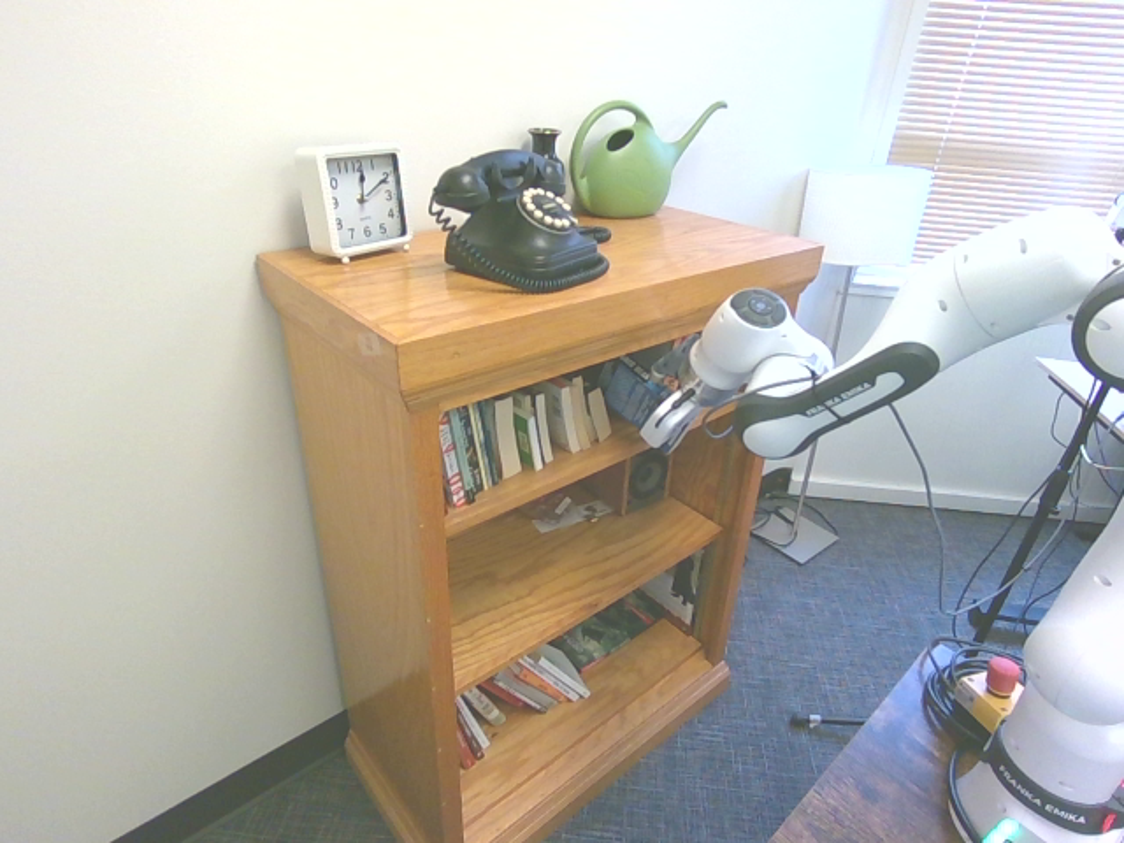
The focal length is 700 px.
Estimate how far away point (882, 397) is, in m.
0.764
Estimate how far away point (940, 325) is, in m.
0.712
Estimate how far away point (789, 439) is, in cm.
84.4
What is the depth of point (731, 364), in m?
0.909
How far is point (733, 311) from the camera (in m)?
0.875
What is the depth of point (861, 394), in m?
0.770
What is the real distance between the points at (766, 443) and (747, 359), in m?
0.114
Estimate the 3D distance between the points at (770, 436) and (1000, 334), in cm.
25.9
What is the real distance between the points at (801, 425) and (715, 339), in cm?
15.8
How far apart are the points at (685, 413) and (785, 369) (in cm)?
16.1
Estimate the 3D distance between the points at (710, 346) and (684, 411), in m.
0.111
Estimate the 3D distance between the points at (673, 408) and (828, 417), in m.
0.220
